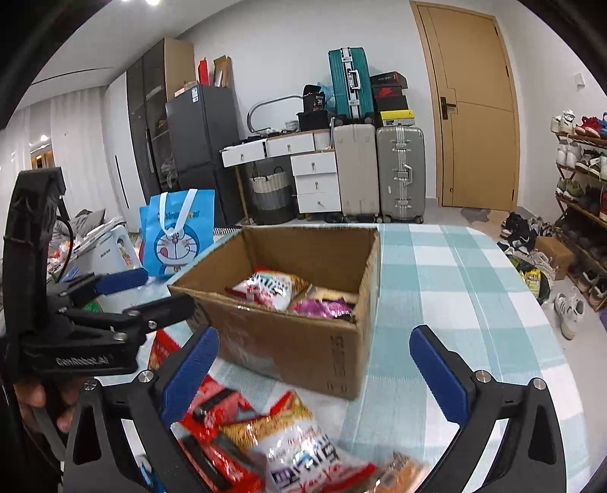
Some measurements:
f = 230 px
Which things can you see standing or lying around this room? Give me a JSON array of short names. ["cardboard box", "snack packets", "table", "gift bag", "suitcases", "door", "shoe rack", "shoes", "fridge", "white drawers", "gripper"]
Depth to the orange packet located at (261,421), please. ~14.4 cm.
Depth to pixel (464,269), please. ~36.2 cm.
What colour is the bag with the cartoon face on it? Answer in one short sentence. The bag is blue.
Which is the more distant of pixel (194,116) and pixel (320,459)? Pixel (194,116).
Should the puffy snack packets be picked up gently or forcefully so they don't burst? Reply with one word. Gently
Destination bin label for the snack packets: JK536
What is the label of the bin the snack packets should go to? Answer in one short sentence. The snack packets should go to bin JK536.
